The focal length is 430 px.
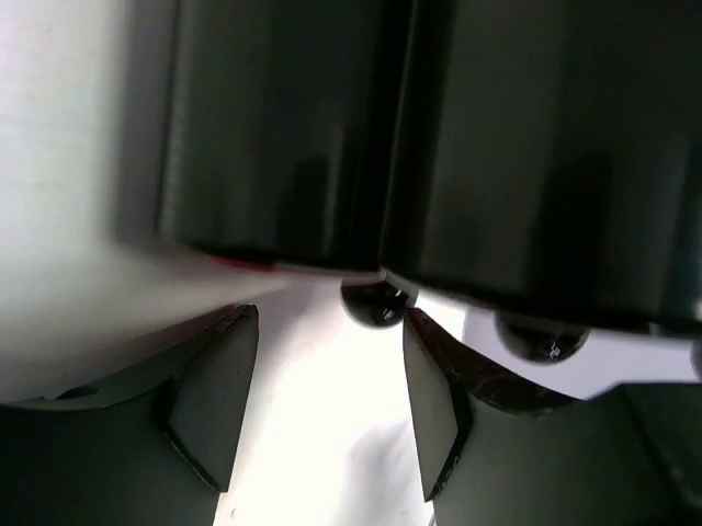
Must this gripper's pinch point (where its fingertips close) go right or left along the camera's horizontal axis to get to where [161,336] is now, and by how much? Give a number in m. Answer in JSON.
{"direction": "left", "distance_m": 0.045}

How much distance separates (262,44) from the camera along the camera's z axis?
0.246 feet

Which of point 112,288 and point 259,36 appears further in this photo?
point 112,288

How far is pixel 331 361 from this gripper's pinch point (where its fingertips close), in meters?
0.085

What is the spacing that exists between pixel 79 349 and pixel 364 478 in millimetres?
263

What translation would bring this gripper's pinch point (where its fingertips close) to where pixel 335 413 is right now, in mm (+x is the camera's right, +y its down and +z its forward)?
(1, 66, 94)

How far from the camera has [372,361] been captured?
0.286 meters

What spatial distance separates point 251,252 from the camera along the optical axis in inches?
3.21

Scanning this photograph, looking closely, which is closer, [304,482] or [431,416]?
[431,416]

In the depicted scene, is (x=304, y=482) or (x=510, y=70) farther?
(x=304, y=482)

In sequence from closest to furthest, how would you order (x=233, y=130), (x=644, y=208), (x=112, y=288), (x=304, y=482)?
(x=644, y=208), (x=233, y=130), (x=112, y=288), (x=304, y=482)

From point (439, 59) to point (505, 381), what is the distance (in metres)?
0.059

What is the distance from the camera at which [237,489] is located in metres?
0.166

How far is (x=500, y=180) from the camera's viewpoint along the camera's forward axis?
0.065 meters

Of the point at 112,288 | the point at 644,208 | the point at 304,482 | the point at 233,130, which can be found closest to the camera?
the point at 644,208

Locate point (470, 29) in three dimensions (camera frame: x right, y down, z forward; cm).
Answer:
(2.0, -3.7, 6.6)

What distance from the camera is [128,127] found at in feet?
0.330

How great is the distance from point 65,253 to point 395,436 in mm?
333

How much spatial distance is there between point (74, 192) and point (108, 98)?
23 millimetres

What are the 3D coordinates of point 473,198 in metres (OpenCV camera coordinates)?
(0.021, -0.011, 0.068)

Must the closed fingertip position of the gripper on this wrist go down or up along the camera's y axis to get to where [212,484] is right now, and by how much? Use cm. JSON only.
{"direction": "down", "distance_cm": 3.5}

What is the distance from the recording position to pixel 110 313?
104 millimetres

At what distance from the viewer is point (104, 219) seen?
99mm

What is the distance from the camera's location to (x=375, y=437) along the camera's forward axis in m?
0.320

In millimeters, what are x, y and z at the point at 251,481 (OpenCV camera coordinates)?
(-37, 87, 174)

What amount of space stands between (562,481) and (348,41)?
0.237ft
